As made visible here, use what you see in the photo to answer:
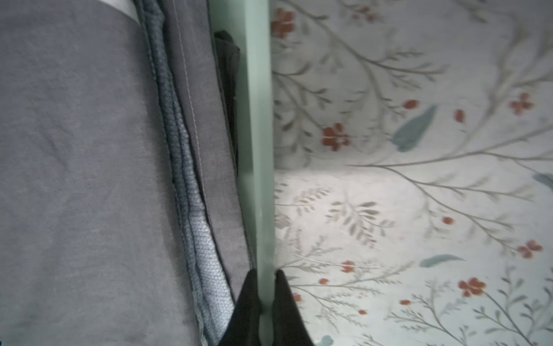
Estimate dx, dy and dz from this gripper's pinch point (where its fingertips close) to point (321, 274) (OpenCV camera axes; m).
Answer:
(0.046, 0.036, 0.077)

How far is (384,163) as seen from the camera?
0.14 metres

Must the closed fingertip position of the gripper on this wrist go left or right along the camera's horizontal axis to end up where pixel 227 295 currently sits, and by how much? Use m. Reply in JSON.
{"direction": "left", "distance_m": 0.026}

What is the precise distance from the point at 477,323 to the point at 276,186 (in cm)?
21.1

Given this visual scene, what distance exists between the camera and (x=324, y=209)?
0.505 feet

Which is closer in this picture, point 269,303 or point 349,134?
point 269,303

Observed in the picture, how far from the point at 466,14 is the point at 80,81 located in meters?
0.21

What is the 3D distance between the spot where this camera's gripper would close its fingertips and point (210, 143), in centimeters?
7.0

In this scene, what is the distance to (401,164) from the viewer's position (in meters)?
0.14

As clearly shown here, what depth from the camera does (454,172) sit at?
0.14 metres

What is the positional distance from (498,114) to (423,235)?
8.9cm

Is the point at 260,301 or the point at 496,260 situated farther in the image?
the point at 496,260

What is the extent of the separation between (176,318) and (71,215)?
0.08m

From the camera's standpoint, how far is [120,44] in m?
0.08

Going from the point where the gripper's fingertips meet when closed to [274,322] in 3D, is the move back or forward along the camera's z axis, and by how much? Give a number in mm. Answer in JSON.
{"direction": "back", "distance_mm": 26}

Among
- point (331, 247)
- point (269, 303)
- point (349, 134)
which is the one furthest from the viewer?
point (331, 247)

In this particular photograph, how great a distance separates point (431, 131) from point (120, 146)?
7.24 inches

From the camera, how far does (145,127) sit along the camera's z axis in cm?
8.9

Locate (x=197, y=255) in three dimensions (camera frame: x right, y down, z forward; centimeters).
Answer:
(-4.2, 4.7, 11.4)

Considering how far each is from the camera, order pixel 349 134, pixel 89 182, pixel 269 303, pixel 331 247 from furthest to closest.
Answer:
pixel 331 247 > pixel 349 134 > pixel 89 182 > pixel 269 303

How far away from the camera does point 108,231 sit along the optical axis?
108mm

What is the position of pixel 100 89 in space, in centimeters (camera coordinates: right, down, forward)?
(-7.6, -3.4, 8.7)

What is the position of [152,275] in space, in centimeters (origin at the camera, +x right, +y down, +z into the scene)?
(-6.6, 5.6, 11.0)

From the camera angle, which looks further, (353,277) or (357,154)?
(353,277)

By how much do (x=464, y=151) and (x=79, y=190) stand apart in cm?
23.6

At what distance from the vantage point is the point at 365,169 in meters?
0.14

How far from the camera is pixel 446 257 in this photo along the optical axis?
0.15 m
